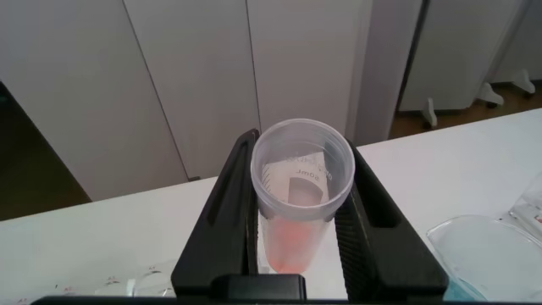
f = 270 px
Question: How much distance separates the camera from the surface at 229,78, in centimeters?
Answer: 108.7 cm

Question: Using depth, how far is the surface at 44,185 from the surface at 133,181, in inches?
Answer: 34.4 in

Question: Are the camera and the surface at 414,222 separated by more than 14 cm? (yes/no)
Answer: yes

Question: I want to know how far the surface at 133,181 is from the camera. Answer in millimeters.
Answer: 1146 mm

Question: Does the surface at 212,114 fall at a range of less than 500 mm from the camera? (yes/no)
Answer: no

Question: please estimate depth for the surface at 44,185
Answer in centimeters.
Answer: 159.5 cm

